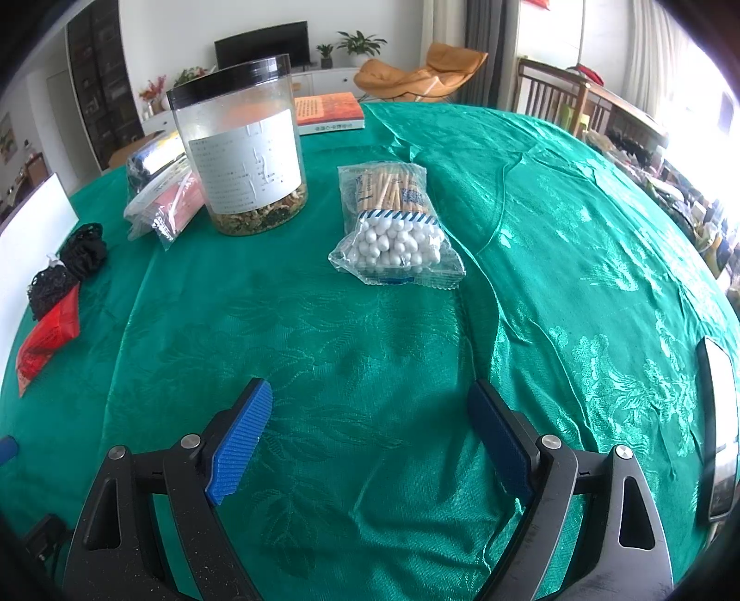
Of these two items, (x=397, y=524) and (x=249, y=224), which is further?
(x=249, y=224)

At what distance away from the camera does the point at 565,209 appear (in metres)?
0.212

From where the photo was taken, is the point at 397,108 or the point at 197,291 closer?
the point at 197,291

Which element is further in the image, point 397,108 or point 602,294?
point 397,108

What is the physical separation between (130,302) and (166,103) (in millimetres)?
3098

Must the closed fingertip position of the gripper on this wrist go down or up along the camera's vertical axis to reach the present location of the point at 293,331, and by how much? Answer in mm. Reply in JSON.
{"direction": "up", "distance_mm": 24}

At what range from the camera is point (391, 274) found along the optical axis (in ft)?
0.483

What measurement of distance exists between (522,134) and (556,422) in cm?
44.1

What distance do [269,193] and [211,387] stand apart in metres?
0.126

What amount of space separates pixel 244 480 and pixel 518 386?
0.418 ft

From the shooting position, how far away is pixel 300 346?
13.4 centimetres

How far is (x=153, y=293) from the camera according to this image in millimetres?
158

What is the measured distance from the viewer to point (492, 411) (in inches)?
3.45

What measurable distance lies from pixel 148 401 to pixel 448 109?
0.565 metres

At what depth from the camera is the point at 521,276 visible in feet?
0.512

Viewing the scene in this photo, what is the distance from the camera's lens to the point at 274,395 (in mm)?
119

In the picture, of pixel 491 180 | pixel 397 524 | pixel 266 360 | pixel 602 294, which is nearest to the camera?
pixel 397 524

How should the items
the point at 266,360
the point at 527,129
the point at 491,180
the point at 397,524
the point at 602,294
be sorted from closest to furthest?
1. the point at 397,524
2. the point at 266,360
3. the point at 602,294
4. the point at 491,180
5. the point at 527,129

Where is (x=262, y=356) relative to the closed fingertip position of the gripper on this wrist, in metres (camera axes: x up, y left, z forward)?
(0.012, 0.051, 0.001)

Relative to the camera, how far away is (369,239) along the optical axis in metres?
0.142

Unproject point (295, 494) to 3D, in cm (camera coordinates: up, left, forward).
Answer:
(-7.4, 2.7, 9.2)

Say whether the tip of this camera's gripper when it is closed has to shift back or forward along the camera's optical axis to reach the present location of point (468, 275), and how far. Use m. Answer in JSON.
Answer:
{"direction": "forward", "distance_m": 0.022}

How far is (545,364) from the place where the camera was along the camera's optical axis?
0.120m

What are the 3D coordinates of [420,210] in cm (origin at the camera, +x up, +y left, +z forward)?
(5.3, -3.1, 15.2)

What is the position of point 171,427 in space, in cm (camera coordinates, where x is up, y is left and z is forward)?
(-5.9, 9.4, 10.5)

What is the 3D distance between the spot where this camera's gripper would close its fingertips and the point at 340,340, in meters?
0.025

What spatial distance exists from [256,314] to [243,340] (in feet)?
0.055
